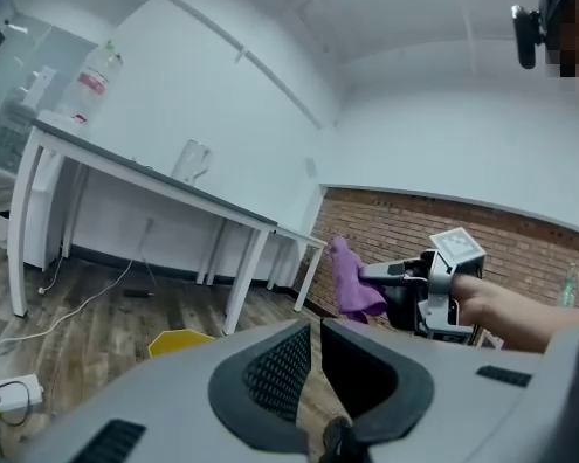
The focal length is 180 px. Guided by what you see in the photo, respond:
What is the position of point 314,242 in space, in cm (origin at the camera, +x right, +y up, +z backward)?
(22.1, -10.1, -158.4)

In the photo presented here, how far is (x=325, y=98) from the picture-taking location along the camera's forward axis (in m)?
1.98

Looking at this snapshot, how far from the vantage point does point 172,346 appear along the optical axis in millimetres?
471

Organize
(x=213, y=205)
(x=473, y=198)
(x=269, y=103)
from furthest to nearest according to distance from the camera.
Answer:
(x=269, y=103) > (x=473, y=198) > (x=213, y=205)

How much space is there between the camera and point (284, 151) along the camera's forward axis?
5.957 feet

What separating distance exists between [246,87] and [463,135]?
207.6cm

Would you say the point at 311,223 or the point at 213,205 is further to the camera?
the point at 311,223

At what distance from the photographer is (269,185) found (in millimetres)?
1798

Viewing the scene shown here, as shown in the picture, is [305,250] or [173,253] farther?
[305,250]

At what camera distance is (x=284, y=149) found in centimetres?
181.1

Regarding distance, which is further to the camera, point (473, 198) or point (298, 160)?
point (298, 160)

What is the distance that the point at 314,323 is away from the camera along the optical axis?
154.0 centimetres

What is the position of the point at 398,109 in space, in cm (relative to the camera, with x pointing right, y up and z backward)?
(123.3, 146.6, -160.2)

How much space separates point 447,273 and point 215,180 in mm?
1608

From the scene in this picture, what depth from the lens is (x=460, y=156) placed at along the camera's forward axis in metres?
1.06

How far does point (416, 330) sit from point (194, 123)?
1717 millimetres

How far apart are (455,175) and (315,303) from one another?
6.073 feet

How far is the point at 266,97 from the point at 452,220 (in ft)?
6.76

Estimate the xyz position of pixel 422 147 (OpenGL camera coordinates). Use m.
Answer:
(1.259, 0.827, -1.327)

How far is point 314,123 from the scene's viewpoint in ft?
6.47

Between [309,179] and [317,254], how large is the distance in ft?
3.15

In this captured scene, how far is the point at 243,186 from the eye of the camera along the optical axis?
5.354 feet

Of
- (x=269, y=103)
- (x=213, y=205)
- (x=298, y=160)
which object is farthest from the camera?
(x=298, y=160)
